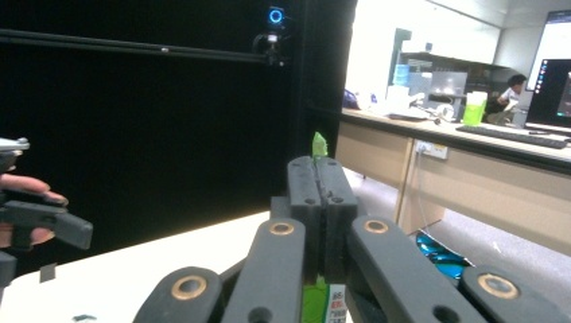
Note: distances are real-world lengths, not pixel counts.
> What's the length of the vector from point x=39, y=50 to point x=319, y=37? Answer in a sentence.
Measured point to point, point x=39, y=50 and point x=319, y=37 are 3.6 ft apart.
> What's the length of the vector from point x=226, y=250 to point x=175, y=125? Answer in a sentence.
Measured point to point, point x=226, y=250 and point x=175, y=125 are 2.9 ft apart.
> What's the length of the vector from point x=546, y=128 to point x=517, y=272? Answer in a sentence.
Measured point to point, point x=546, y=128 and point x=517, y=272 are 2.5 ft apart.
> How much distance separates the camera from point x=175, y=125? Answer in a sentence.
From the lens, point x=175, y=125 is about 4.2 ft away.
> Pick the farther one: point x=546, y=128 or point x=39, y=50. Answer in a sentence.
Seen from the camera, of point x=546, y=128 and point x=39, y=50 the further one is point x=546, y=128.
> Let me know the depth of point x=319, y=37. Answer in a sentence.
Looking through the camera, point x=319, y=37 is about 4.6 ft away.
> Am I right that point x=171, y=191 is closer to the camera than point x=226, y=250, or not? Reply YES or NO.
NO
